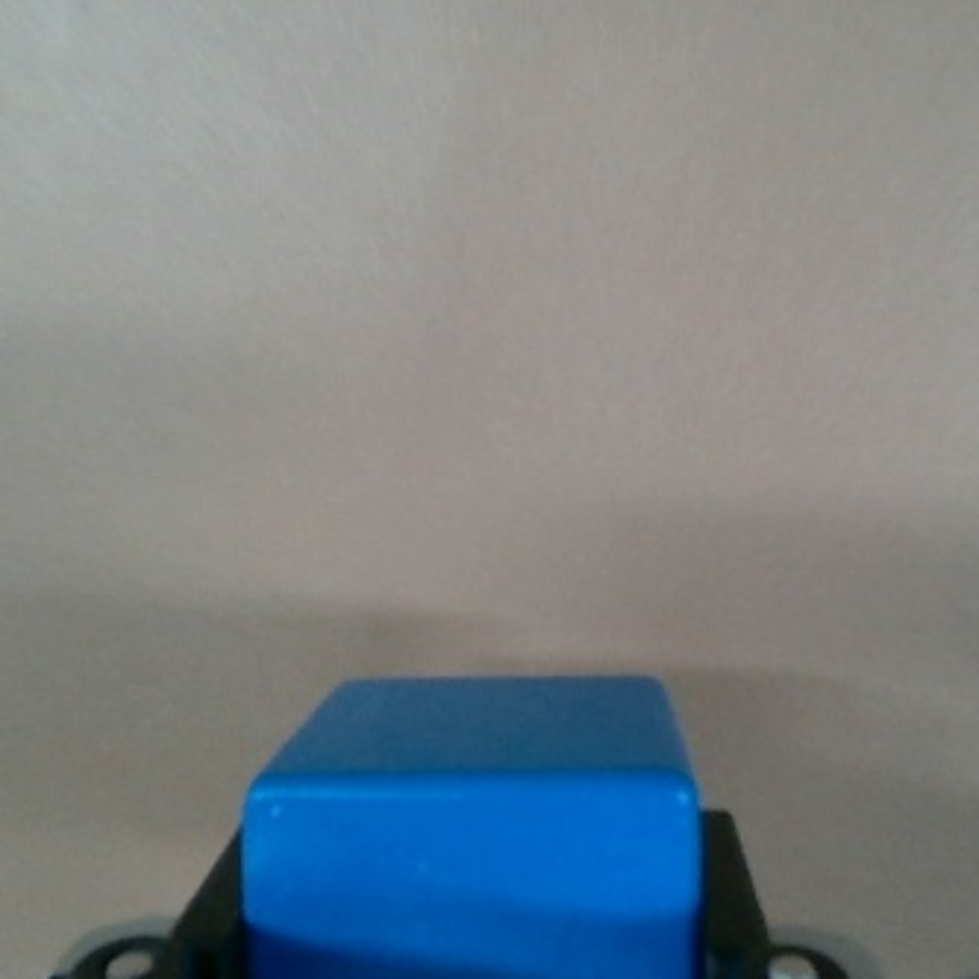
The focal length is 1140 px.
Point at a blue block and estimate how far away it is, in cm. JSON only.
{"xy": [471, 886], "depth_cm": 12.0}
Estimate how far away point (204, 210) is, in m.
0.214
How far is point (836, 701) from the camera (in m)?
0.221
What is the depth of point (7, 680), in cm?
22.8
